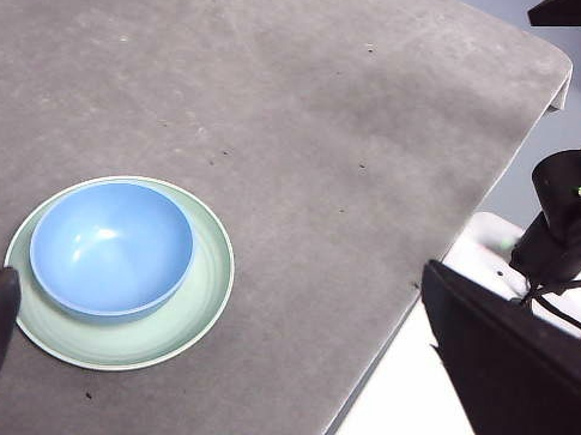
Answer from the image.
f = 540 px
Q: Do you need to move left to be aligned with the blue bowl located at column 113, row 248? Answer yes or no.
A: Yes.
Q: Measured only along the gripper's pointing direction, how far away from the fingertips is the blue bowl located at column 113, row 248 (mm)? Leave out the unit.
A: 347
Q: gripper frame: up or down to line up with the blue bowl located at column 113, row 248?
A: down
